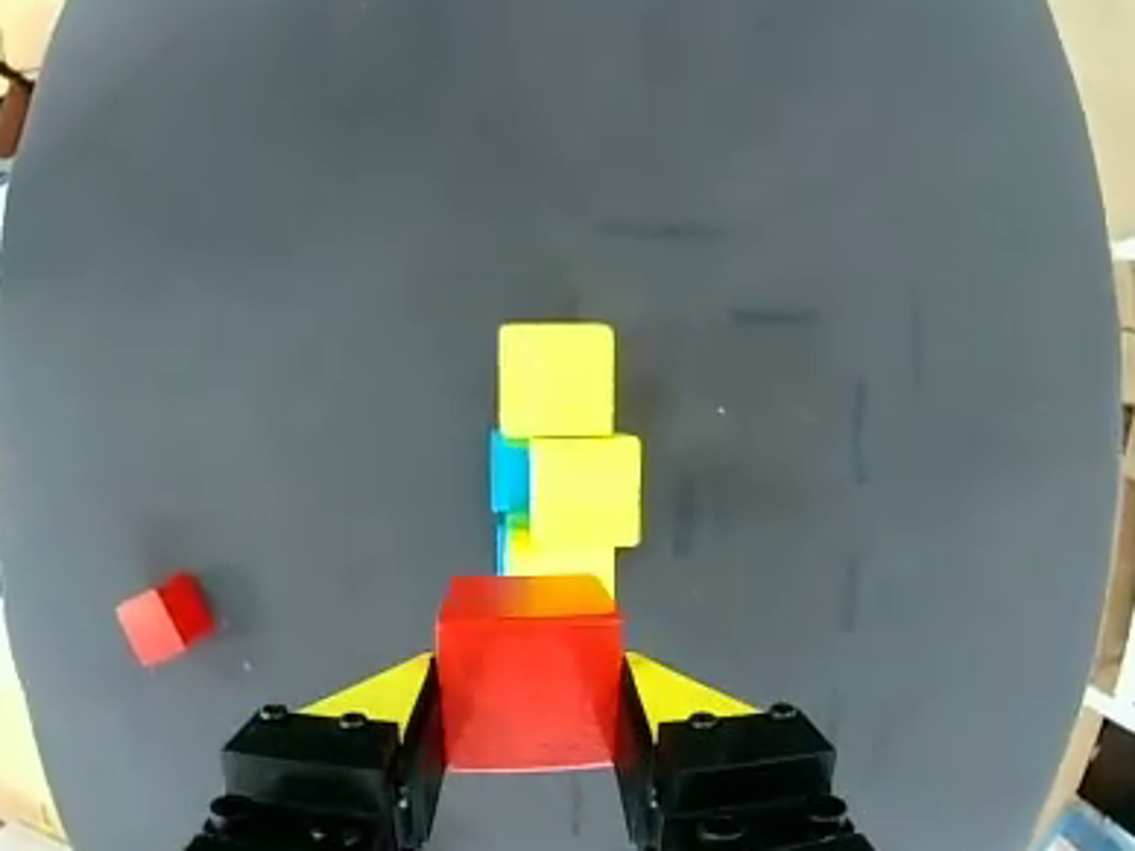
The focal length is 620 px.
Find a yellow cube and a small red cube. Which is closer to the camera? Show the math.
Yellow cube: at (554, 364), depth ≈ 16.4 cm
Small red cube: at (165, 621), depth ≈ 22.3 cm
Depths: 16.4 < 22.3
Closer to the camera: yellow cube
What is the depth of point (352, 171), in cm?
24.7
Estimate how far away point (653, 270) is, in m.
0.252
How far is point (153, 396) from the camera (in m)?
0.250
